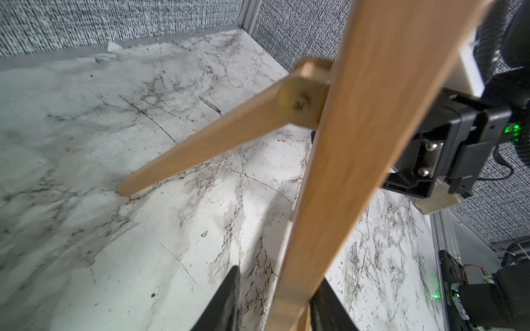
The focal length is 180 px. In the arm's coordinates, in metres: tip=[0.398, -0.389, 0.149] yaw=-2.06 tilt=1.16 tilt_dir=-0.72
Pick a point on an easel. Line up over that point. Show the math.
Easel: pixel (363, 99)
Going straight down, the gripper lands at: (271, 273)
Offset right in the image ~ -0.022 m (measured parallel to the ground, though from here the point appears right of the landing spot)
Offset up in the image ~ 0.016 m
Image right, in the arm's axes = (cos(yaw), sin(yaw)) = (cos(-2.06), sin(-2.06)) = (-0.470, -0.883)
Image up, in the arm's axes = (-sin(yaw), cos(yaw)) = (0.883, -0.470)
Move = offset right * image right + offset up * image up = -0.022 * (-0.470, -0.883) + 0.016 * (0.883, -0.470) = (0.024, 0.012) m
New position = tip + move = (0.398, -0.389) + (0.024, 0.012) = (0.422, -0.377) m
Length of the move = sqrt(0.024**2 + 0.012**2) = 0.027 m
Lined up to begin with (within 0.02 m)? 0.027 >= 0.02, so no
